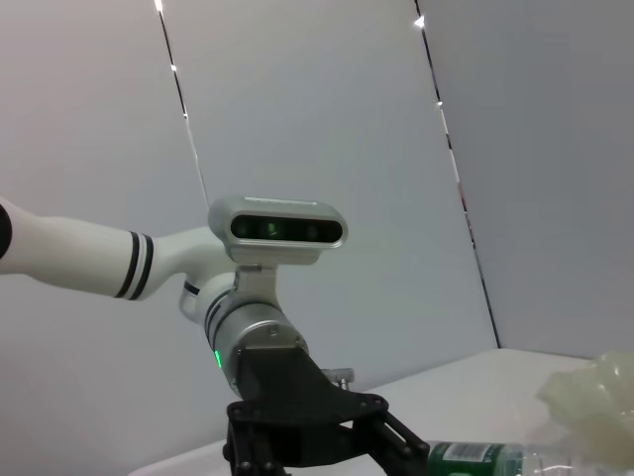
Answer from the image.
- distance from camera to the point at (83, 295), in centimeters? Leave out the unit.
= 82.2
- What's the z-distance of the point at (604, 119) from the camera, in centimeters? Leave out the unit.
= 69.5
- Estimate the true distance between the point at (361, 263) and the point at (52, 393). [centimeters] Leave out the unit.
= 46.8
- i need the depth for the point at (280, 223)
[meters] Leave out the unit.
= 0.406
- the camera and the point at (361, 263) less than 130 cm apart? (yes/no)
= yes
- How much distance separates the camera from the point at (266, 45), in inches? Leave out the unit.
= 35.9
